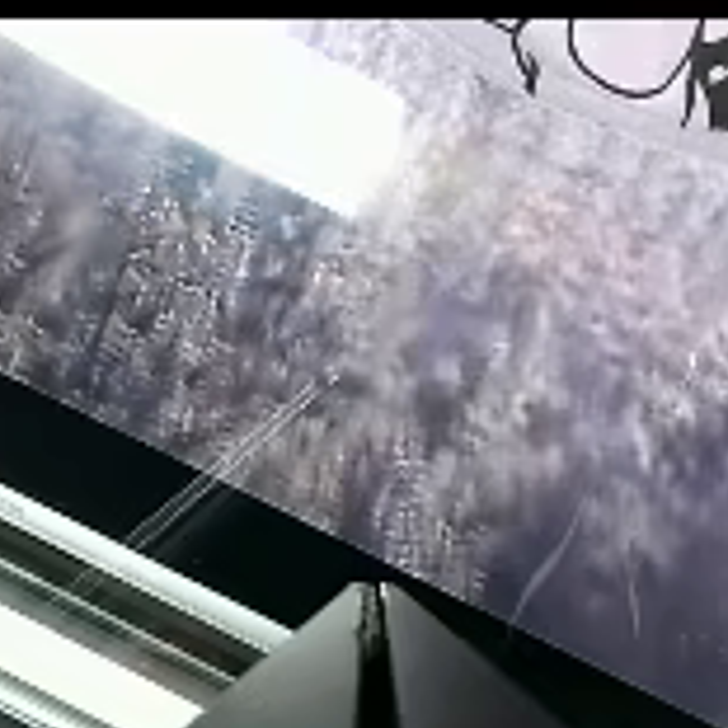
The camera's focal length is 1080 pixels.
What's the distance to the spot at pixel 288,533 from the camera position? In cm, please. 35.9 centimetres
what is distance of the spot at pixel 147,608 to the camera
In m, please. 0.383 metres
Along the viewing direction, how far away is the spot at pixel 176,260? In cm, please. 34.1 centimetres
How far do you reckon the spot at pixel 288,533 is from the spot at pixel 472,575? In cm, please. 6.4 centimetres
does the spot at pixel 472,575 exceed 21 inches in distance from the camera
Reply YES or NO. NO
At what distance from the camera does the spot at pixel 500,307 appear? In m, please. 0.320 metres
